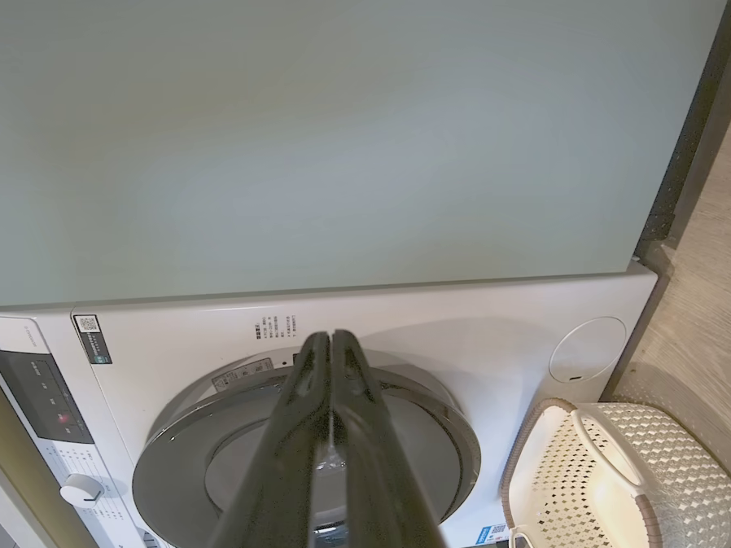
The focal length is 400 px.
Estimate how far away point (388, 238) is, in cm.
40.1
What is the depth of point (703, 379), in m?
0.45
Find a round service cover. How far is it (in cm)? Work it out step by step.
Position in the image: (587, 349)
Opposite edges: (550, 372), (626, 328)
Span in pixels = √((626 - 550)² + (372 - 328)²) = 88 px
Actual span ≈ 11.1 cm
Depth = focal length × actual span / span in pixels = 400 × 11.1 / 88 = 50.5 cm
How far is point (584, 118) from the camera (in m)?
0.36
